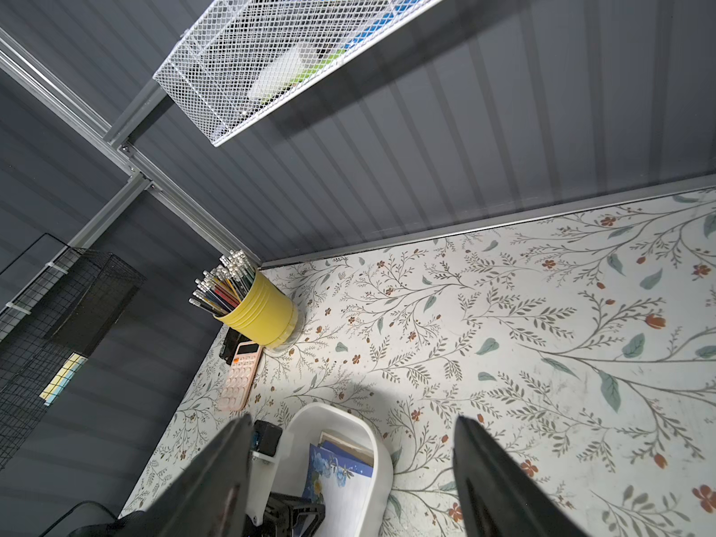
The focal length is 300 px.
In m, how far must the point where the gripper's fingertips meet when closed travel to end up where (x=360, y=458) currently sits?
0.36

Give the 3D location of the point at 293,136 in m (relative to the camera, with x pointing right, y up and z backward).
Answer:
(-0.121, 0.231, -0.562)

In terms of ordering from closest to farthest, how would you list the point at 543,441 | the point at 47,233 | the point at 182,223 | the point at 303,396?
the point at 543,441 → the point at 303,396 → the point at 47,233 → the point at 182,223

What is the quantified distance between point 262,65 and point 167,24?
0.23 metres

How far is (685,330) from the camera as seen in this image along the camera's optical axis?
31.6 centimetres

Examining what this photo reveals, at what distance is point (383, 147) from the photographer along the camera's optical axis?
52.5 cm

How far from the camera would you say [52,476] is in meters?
0.59

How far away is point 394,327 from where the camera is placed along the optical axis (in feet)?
1.72

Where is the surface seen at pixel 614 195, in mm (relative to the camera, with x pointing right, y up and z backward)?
(378, 100, -445)

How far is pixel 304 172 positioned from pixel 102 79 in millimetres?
423

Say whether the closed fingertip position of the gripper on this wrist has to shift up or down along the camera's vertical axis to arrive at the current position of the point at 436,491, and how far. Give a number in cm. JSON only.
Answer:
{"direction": "down", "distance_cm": 19.2}

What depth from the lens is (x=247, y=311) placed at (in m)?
0.55

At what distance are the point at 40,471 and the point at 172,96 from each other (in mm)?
707

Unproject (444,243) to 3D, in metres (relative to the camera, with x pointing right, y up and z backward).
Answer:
(0.163, 0.044, -0.569)

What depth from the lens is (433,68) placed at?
406 millimetres

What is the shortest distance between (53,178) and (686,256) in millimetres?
1059

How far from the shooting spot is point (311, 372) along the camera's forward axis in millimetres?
570

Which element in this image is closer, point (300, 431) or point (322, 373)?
point (300, 431)

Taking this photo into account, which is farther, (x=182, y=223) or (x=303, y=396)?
(x=182, y=223)

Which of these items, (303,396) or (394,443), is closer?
(394,443)

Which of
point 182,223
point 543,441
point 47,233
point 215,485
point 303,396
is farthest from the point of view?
point 182,223

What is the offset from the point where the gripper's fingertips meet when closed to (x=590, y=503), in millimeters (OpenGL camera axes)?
(216, -155, -189)

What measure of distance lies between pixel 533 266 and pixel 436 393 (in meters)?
0.23

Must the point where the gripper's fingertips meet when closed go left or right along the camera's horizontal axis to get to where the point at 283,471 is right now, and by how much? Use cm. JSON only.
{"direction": "left", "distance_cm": 9.7}

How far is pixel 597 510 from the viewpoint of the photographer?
28.0cm

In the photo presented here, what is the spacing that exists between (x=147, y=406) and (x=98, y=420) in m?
0.09

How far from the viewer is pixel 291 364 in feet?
2.00
